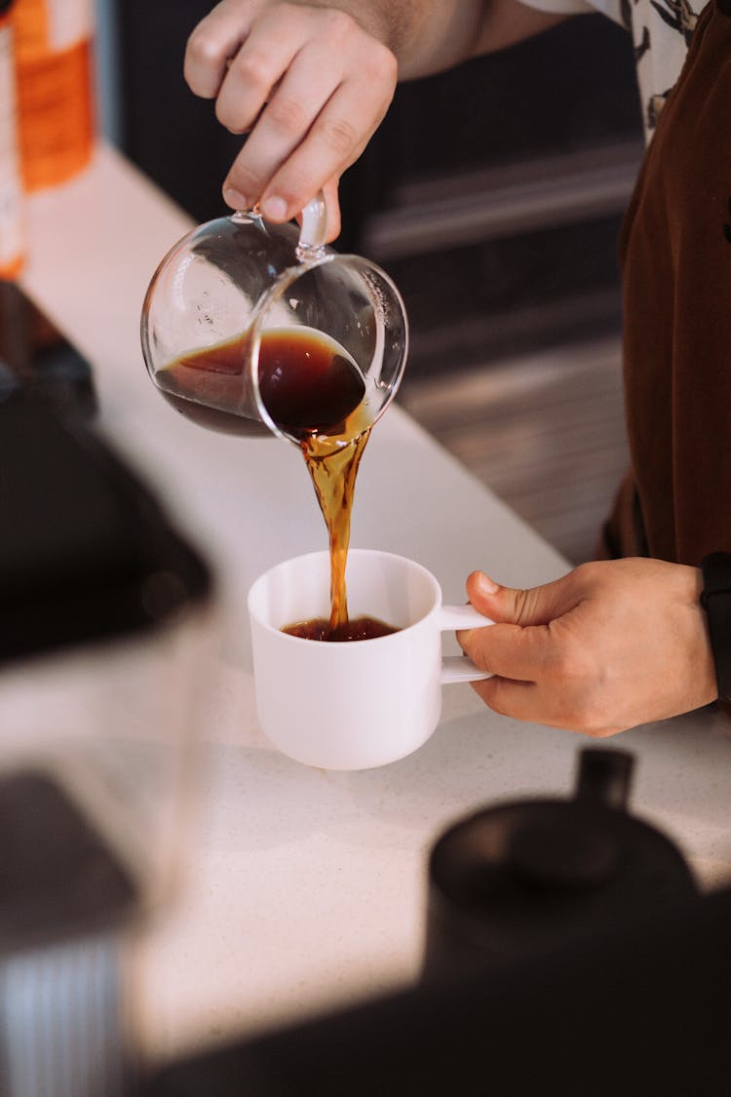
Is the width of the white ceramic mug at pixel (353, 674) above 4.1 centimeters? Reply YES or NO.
YES
